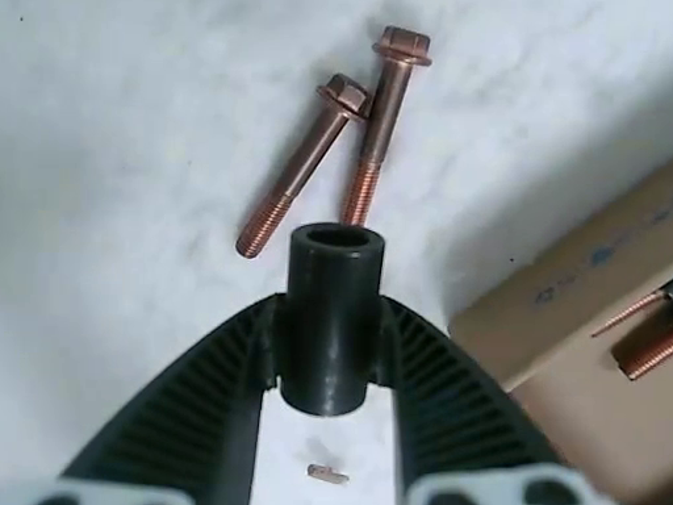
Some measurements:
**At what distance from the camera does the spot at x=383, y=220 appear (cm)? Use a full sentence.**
The range from the camera to the spot at x=383, y=220 is 22.0 centimeters.

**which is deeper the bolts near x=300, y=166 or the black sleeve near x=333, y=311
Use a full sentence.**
Of the two, the bolts near x=300, y=166 and the black sleeve near x=333, y=311, the farther is the bolts.

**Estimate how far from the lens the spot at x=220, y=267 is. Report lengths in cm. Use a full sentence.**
Relative to the camera, the spot at x=220, y=267 sits at a depth of 22.5 centimeters.

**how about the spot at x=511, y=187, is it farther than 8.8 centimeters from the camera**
yes

